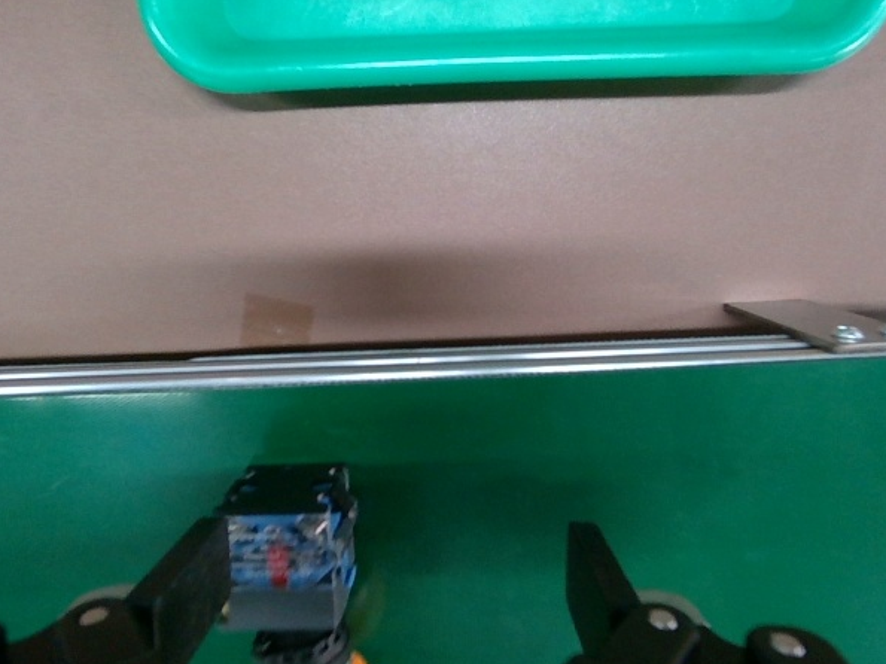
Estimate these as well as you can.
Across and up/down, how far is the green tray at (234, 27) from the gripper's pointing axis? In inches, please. 2.6 inches left, 6.5 inches up
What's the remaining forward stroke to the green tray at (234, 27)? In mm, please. 70 millimetres
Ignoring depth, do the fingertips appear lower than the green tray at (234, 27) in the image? yes
